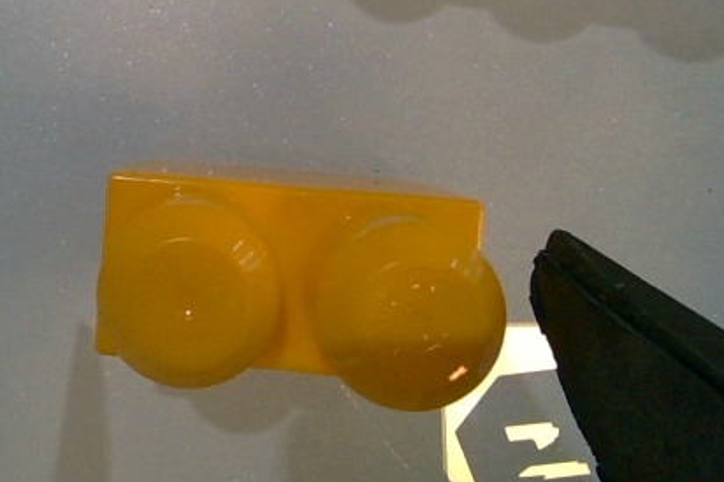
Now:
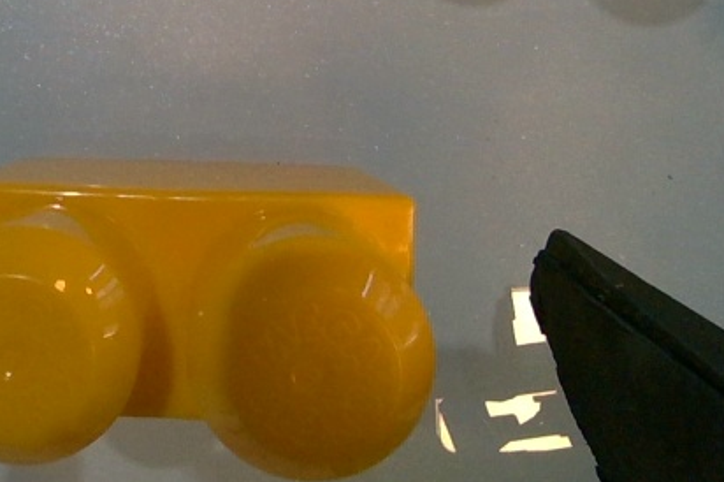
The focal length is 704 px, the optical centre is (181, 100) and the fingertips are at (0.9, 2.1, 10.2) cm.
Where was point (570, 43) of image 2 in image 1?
[621, 74]
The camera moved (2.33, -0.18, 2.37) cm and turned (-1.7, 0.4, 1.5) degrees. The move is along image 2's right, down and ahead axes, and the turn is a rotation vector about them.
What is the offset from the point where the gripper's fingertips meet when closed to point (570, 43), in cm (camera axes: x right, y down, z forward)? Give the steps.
Match in image 1: (621, 74)
Lens distortion: small
Corrected for the turn = (621, 74) rotated by (1.7, -0.4, -1.5) degrees = (614, 42)
Disparity in x = 614 - 570 = 44 px
Pixels from centre = 614 - 181 = 433 px
Depth = (focal length · move right - pixels from centre · move ahead) / disparity = (704 · 2.33 - 433 · 2.37) / 44 = (1640.32 - 1026.21) / 44 = 614.11 / 44 = 14.0 cm
Right of the camera = (x - centre x) · depth / focal length = (570 - 181) · 14.0 / 704 = 7.7 cm
Down from the camera = (y - centre y) · depth / focal length = (43 - 100) · 14.0 / 704 = -1.1 cm
Offset = (right, down, depth) - fingertips = (7.7, -1.1, 14.0) - (0.9, 2.1, 10.2) = (6.8, -3.2, 3.8) cm
Between the fingers? no
